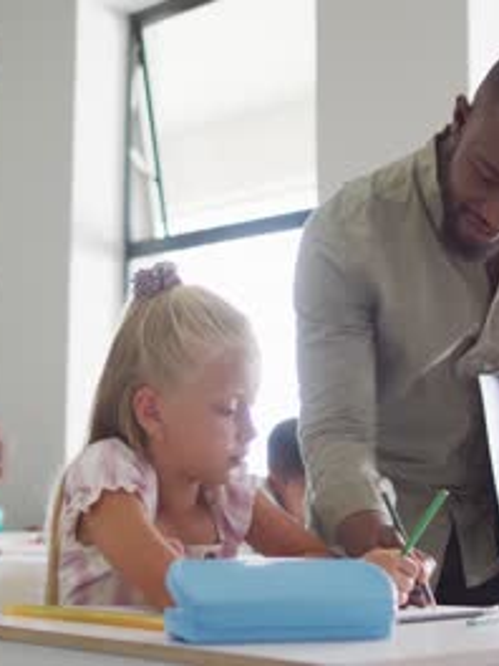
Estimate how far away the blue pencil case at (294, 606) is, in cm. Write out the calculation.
Edge pixels: (163, 612), (398, 609)
Real span ≈ 18.1 cm
Span in the image = √((398 − 163)² + (612 − 609)²) = 235 px
Focal length ≈ 1340 px
Depth = focal length × real span / span in the image = 1340 × 18.1 / 235 = 103.2 cm
